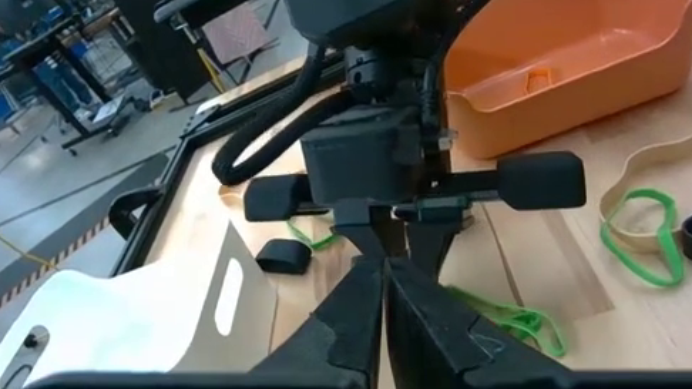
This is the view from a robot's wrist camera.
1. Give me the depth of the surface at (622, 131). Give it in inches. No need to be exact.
roughly 13 inches
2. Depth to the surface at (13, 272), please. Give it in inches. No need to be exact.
roughly 112 inches
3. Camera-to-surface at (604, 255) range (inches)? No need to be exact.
roughly 11 inches
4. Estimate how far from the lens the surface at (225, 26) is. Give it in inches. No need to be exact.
roughly 135 inches
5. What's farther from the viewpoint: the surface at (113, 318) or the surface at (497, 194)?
the surface at (113, 318)
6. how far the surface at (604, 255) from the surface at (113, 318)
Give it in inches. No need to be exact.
roughly 15 inches
